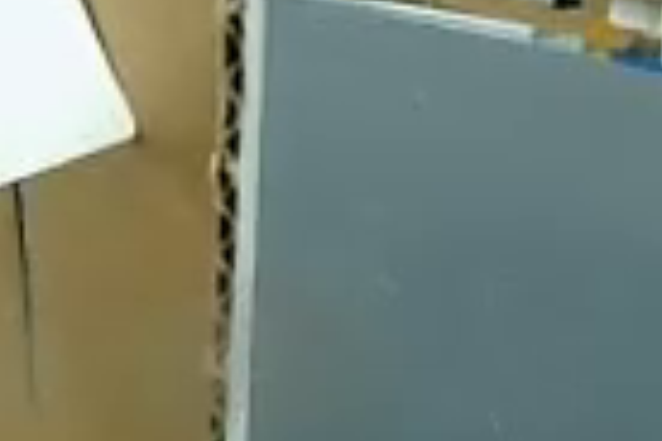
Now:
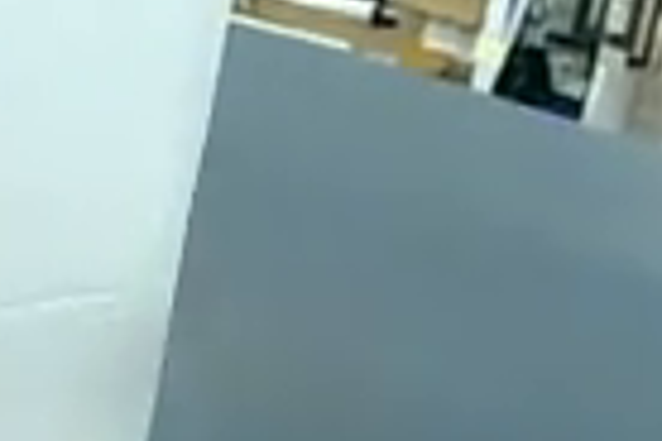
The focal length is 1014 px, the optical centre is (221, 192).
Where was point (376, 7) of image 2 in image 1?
out of view
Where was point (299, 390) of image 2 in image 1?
out of view
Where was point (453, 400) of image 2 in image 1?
out of view
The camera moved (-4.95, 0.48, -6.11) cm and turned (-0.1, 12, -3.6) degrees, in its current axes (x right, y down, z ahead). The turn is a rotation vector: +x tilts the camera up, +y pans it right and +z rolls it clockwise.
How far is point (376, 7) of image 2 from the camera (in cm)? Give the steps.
Match in image 1: out of view, so can't triangulate
Depth ≈ 287.1 cm
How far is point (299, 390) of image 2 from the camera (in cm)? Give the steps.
Match in image 1: out of view, so can't triangulate
Depth ≈ 27.5 cm
